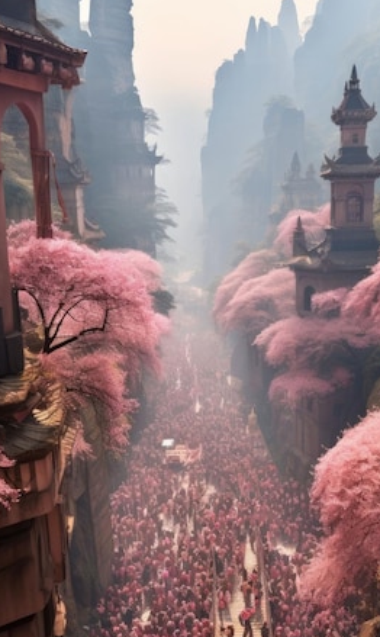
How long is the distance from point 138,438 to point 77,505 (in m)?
15.8

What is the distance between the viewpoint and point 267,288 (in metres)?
41.0

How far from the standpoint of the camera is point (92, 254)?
52.1ft

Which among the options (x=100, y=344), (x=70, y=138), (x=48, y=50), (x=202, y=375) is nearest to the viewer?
(x=48, y=50)

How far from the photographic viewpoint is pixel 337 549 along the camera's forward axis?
13736 millimetres

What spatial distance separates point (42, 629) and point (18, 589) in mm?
1645

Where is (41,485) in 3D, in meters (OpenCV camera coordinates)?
(-2.11, 2.38, 8.48)

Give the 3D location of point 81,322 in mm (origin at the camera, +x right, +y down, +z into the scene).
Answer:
(-3663, 152, 20237)

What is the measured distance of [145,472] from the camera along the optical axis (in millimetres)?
31603

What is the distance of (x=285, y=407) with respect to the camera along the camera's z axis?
1345 inches

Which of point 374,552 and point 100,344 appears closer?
point 374,552

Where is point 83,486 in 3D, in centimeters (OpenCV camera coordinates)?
(-372, 589, 2078)

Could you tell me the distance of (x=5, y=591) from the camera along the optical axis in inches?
324

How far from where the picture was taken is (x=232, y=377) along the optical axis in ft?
172

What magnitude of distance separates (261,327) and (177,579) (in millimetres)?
21264

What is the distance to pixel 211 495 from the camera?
29.3m

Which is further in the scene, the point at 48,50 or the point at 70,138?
the point at 70,138

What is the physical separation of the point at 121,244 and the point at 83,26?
126 ft

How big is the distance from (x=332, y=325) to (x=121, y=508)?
13.4 metres

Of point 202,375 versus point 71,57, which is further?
point 202,375

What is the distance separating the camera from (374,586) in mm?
18533

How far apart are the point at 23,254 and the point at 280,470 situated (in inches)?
894

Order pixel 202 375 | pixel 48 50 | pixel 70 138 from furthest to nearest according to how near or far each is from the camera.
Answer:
pixel 202 375 > pixel 70 138 > pixel 48 50
